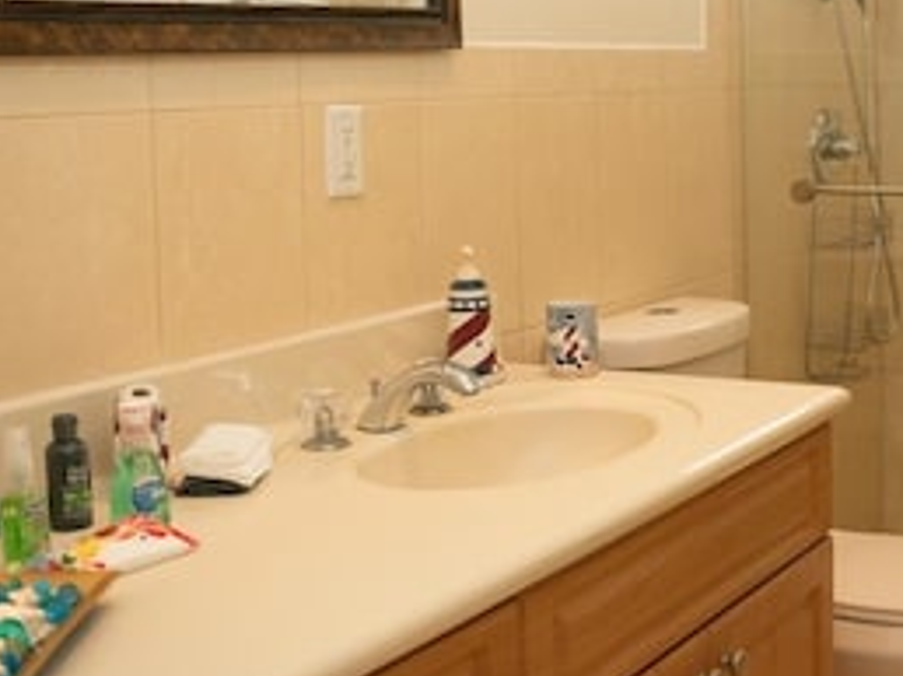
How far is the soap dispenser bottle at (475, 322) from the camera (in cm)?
201.0
